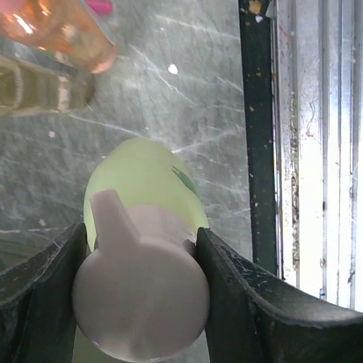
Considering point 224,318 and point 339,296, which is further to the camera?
point 339,296

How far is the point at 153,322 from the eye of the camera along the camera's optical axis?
113mm

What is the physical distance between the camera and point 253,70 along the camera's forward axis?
1.281 ft

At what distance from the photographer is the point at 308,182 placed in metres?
0.39

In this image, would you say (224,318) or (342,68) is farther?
(342,68)

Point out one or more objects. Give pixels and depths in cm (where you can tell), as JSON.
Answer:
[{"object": "aluminium rail", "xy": [314, 133], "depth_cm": 38.3}, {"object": "pale yellow-green plastic bottle", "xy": [145, 182]}]

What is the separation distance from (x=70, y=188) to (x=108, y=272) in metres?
0.32

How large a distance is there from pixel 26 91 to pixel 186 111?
0.18 metres

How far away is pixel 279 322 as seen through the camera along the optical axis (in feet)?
0.21

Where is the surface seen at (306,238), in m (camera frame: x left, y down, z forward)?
(-0.141, 0.065, 0.406)

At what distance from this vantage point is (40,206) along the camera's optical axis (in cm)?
41.5

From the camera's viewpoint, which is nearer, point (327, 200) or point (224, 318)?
point (224, 318)

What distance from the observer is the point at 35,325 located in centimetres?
7.8

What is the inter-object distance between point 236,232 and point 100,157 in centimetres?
18.1

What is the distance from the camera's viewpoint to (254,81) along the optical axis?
1.287 ft

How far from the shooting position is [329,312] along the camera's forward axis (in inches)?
2.89

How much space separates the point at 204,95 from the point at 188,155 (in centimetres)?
6.7

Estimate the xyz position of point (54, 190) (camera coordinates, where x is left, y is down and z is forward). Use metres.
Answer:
(0.157, 0.011, 0.410)
